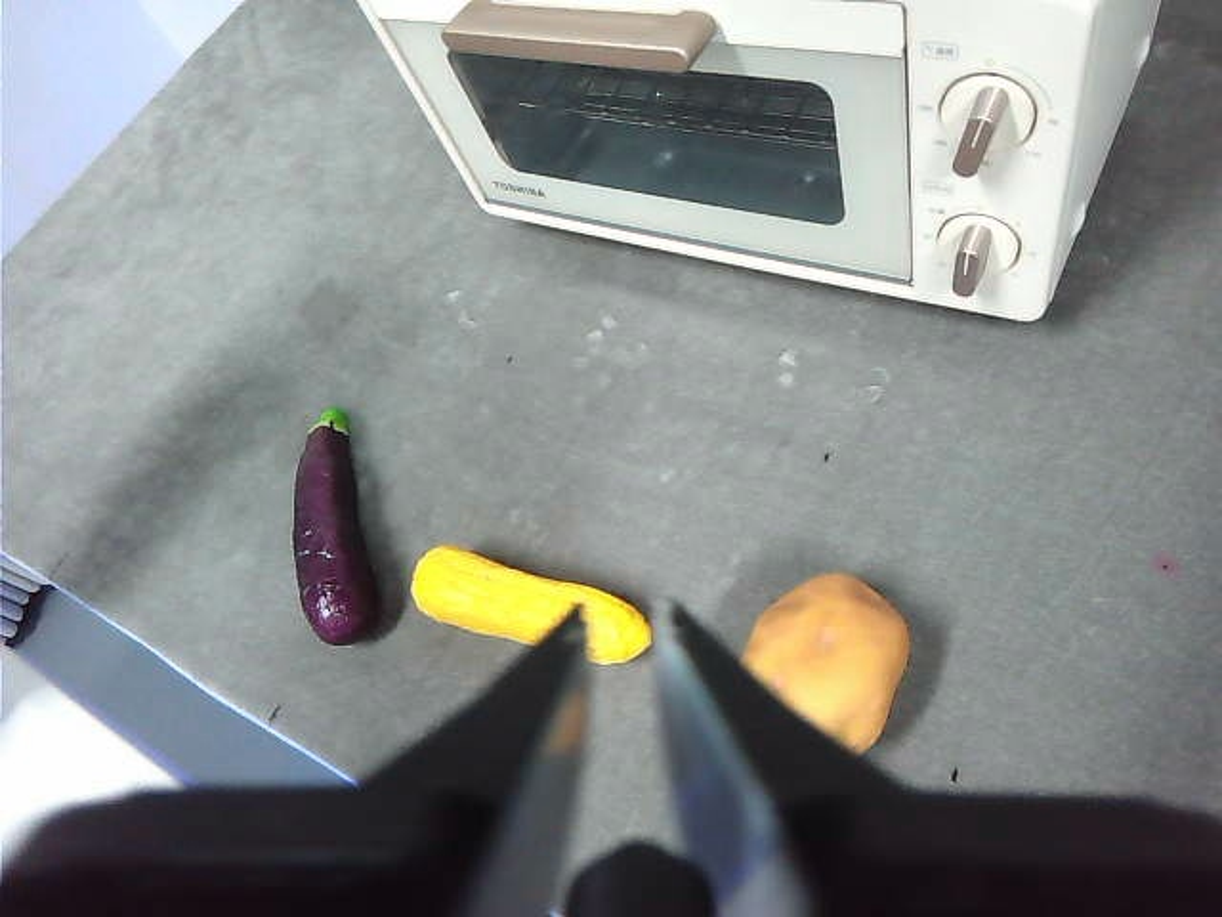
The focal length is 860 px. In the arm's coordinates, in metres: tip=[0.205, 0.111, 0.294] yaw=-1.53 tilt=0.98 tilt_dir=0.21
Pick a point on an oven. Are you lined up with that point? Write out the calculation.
Oven: at (802, 134)
Going straight down, the gripper lands at: (780, 883)
Offset right in the picture ~ 0.050 m
Offset up in the picture ~ 0.294 m
Picture right, in the arm's axes = (cos(yaw), sin(yaw)) = (cos(-1.53), sin(-1.53)) = (0.041, -0.999)
Picture up, in the arm's axes = (-sin(yaw), cos(yaw)) = (0.999, 0.041)
Move = offset right * picture right + offset up * picture up = 0.050 * (0.041, -0.999) + 0.294 * (0.999, 0.041) = (0.296, -0.038) m
New position = tip + move = (0.205, 0.111) + (0.296, -0.038) = (0.501, 0.073) m
Distance to move = sqrt(0.296**2 + (-0.038)**2) = 0.298 m
Lined up (within 0.02 m)? 0.298 >= 0.02, so no
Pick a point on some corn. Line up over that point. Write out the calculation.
Corn: at (506, 598)
Going straight down, the gripper lands at: (780, 883)
Offset right in the picture ~ -0.120 m
Offset up in the picture ~ 0.126 m
Picture right, in the arm's axes = (cos(yaw), sin(yaw)) = (cos(-1.53), sin(-1.53)) = (0.041, -0.999)
Picture up, in the arm's axes = (-sin(yaw), cos(yaw)) = (0.999, 0.041)
Move = offset right * picture right + offset up * picture up = -0.120 * (0.041, -0.999) + 0.126 * (0.999, 0.041) = (0.121, 0.125) m
New position = tip + move = (0.205, 0.111) + (0.121, 0.125) = (0.326, 0.236) m
Distance to move = sqrt(0.121**2 + 0.125**2) = 0.174 m
Lined up already (within 0.02 m)? 0.174 >= 0.02, so no
